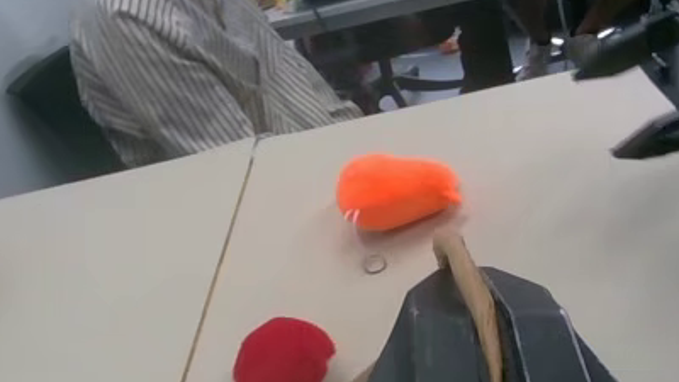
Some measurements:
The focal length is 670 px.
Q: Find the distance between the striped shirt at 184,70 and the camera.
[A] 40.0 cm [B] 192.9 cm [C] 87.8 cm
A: [C] 87.8 cm
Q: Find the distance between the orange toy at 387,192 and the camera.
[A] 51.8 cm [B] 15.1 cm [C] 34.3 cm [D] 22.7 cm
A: [A] 51.8 cm
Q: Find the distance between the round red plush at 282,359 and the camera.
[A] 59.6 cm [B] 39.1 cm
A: [B] 39.1 cm
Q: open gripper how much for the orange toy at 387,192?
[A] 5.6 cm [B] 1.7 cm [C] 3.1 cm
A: [A] 5.6 cm
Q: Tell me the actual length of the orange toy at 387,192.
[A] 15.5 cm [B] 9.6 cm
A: [B] 9.6 cm
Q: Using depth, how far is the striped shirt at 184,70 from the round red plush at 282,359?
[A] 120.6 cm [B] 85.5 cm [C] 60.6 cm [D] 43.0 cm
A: [C] 60.6 cm
